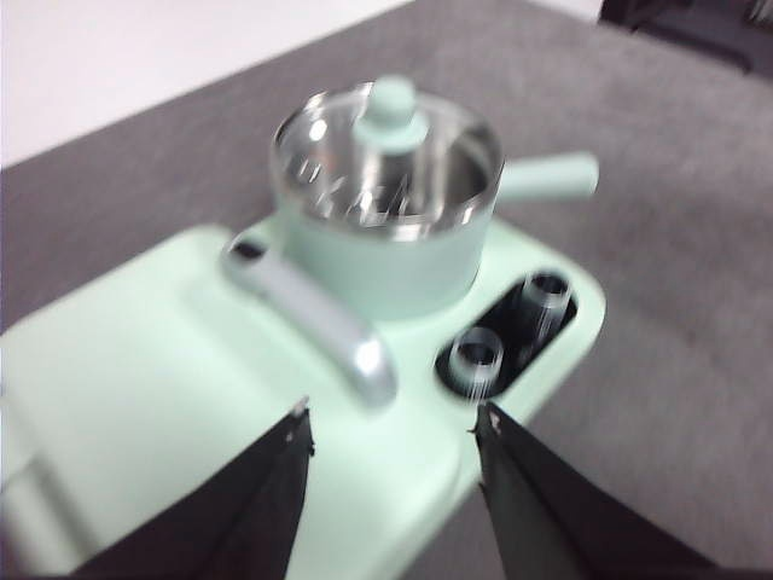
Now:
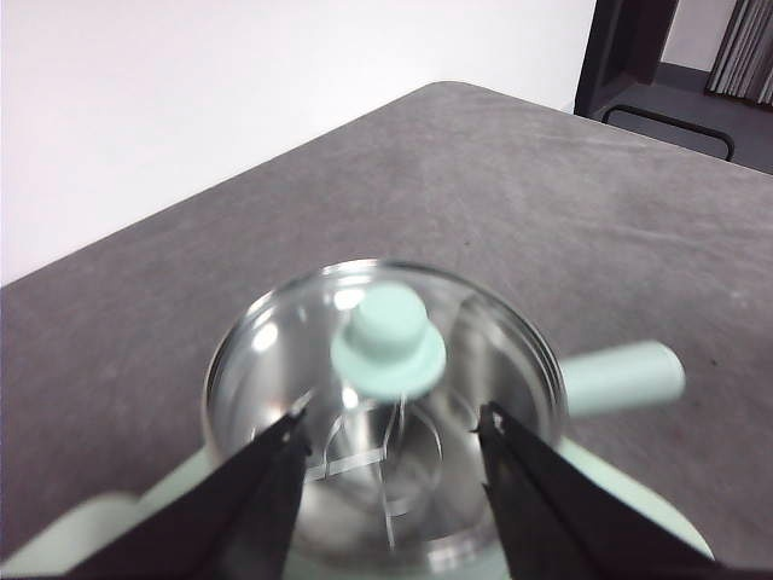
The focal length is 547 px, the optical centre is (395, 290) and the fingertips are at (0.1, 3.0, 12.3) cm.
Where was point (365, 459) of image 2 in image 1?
[373, 214]
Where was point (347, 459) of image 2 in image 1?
[361, 215]
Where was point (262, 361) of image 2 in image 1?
[315, 149]
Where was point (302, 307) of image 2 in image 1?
[341, 114]
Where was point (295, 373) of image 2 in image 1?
[334, 165]
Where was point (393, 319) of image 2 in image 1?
[393, 99]
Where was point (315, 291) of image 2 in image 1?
[350, 104]
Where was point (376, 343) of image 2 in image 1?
[381, 114]
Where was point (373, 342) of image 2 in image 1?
[380, 113]
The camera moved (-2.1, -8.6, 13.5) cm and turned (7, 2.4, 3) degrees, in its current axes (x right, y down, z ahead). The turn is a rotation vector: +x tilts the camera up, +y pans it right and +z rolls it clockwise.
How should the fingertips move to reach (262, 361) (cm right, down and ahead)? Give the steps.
Match in image 1: (315, 149)
Lens distortion: small
Corrected for the turn = (315, 149) rotated by (-7, -2.4, -3) degrees = (288, 223)
Parallax in y = 223 − 361 = -138 px
Pixels from centre = 223 − 290 = -67 px
Depth = (focal length × move down − pixels from centre × move ahead) / parallax = (547 × (-8.6) − (-67) × 13.5) / (-138) = (-4704.2 − (-904.5)) / (-138) = -3799.7 / (-138) = 27.5 cm
Right of the camera = (x − centre x) × depth / focal length = (262 − 395) × 27.5 / 547 = -6.7 cm
Down from the camera = (y − centre y) × depth / focal length = (361 − 290) × 27.5 / 547 = 3.6 cm
From the fingertips = (right, down, depth) − fingertips = (-6.7, 3.6, 27.5) − (0.1, 3.0, 12.3) = (-6.8, 0.6, 15.2) cm
Between the fingers? no
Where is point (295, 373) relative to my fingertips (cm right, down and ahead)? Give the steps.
Match in image 1: (334, 165)
Lens distortion: small
Corrected for the turn = (334, 165) rotated by (-7, -2.4, -3) degrees = (307, 237)
Parallax in y = 237 − 373 = -136 px
Pixels from centre = 237 − 290 = -53 px
Depth = (focal length × move down − pixels from centre × move ahead) / parallax = (547 × (-8.6) − (-53) × 13.5) / (-136) = (-4704.2 − (-715.5)) / (-136) = -3988.7 / (-136) = 29.3 cm
Right of the camera = (x − centre x) × depth / focal length = (295 − 395) × 29.3 / 547 = -5.4 cm
Down from the camera = (y − centre y) × depth / focal length = (373 − 290) × 29.3 / 547 = 4.4 cm
From the fingertips = (right, down, depth) − fingertips = (-5.4, 4.4, 29.3) − (0.1, 3.0, 12.3) = (-5.5, 1.4, 17.0) cm
Between the fingers? no
